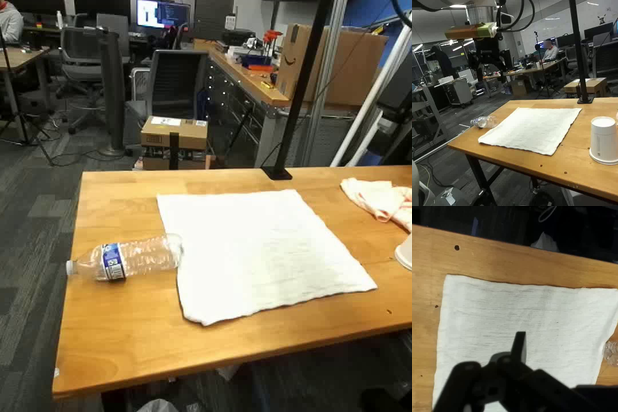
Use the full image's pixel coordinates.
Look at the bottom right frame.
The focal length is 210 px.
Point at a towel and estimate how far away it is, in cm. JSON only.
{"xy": [531, 315], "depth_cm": 45.9}
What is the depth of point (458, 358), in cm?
45.7
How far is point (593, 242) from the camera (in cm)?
94.5
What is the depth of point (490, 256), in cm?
40.0
